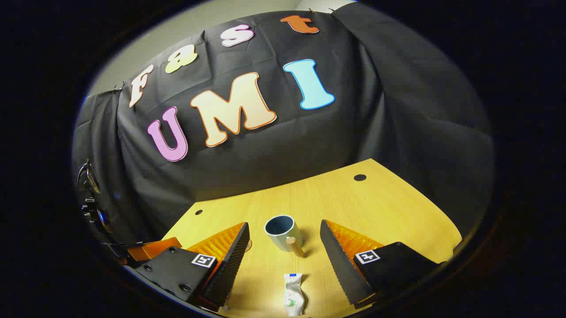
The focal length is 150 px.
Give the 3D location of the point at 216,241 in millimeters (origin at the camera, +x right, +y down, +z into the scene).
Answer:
(-57, 76, 95)

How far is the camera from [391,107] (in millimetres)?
559

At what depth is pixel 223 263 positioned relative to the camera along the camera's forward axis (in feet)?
0.215

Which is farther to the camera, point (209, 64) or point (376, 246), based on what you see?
point (209, 64)

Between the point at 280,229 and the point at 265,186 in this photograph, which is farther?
the point at 265,186

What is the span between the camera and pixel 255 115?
0.618 meters

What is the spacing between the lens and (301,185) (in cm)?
62.6

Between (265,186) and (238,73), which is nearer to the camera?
(238,73)

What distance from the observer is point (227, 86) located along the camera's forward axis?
55.1 cm

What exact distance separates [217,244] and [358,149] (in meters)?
0.796

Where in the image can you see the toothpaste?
(293, 300)

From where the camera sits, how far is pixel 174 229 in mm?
527

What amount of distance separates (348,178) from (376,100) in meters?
0.522

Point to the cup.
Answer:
(283, 232)

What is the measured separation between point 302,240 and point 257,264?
0.146 metres

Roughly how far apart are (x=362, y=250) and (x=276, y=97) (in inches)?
26.43

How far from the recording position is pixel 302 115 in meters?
0.626

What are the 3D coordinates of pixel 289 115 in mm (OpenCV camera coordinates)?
(28, -249, 623)

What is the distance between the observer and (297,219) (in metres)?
0.421
